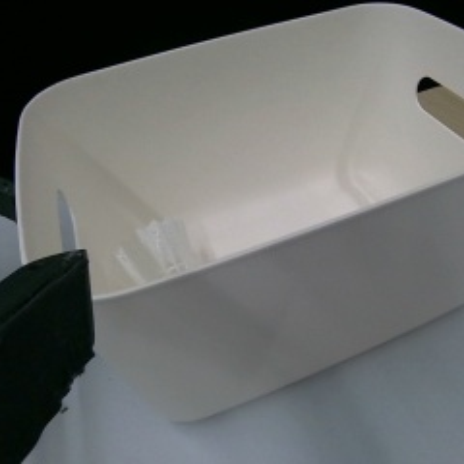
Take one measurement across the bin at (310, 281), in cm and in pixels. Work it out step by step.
Physical size ≈ 22.2 cm
Edges: (260, 27), (352, 357)
Size in pixels = sqrt((352 - 260)^2 + (357 - 27)^2) = 343 px
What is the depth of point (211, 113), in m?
0.306
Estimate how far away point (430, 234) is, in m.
0.190
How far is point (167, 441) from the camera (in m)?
0.246
